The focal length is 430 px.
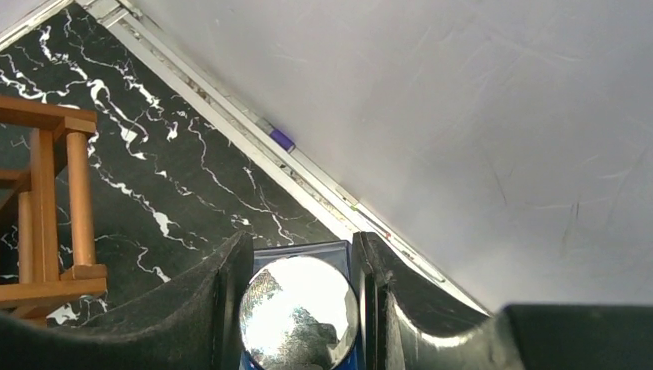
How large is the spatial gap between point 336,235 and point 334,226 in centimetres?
1.0

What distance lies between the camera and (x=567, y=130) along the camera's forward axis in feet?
0.613

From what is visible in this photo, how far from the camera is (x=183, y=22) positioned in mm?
471

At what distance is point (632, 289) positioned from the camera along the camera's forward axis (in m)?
0.243

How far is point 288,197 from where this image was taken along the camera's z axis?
45.6 cm

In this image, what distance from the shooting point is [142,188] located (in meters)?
0.453

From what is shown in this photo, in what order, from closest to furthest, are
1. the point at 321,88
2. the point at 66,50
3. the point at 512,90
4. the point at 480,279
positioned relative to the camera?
the point at 512,90, the point at 321,88, the point at 480,279, the point at 66,50

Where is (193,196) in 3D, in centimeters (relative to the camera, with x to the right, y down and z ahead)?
(-13.9, 1.2, 45.2)

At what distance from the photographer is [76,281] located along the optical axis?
255 millimetres

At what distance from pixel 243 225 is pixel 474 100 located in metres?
0.288

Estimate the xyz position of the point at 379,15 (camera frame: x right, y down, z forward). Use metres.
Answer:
(0.027, -0.087, 0.224)

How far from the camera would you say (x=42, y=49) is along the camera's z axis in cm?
50.9

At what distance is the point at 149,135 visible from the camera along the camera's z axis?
47.5 cm

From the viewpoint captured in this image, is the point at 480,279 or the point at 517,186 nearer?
the point at 517,186

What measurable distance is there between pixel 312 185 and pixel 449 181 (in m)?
0.200

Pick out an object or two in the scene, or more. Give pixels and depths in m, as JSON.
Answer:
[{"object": "wine rack", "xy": [80, 196], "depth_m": 0.281}]

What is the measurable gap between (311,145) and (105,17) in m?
0.314

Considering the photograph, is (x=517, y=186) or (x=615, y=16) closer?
(x=615, y=16)
